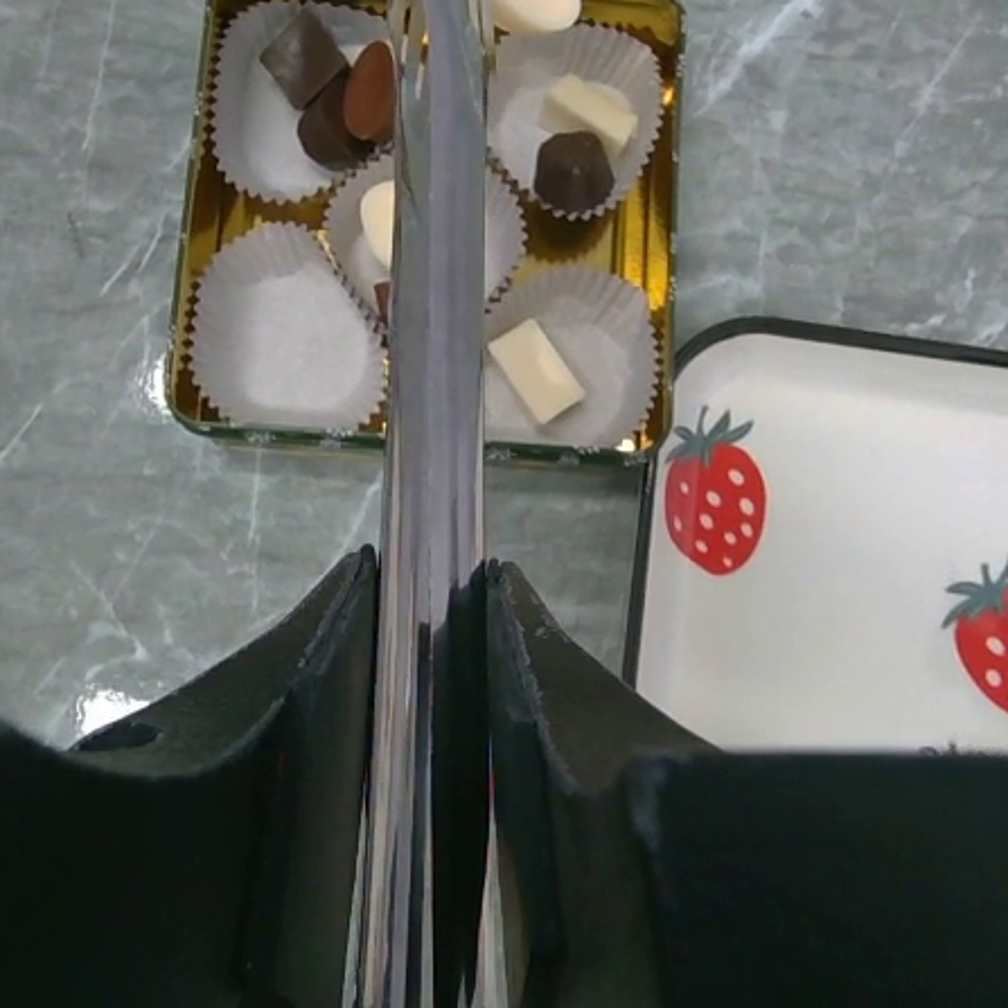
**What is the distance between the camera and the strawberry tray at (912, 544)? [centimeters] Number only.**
34.8

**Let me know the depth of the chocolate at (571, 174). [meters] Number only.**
0.330

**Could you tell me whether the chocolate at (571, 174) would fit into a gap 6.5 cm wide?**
Yep.

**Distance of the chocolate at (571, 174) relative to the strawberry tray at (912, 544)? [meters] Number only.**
0.197

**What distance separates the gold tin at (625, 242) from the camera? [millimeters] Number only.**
335

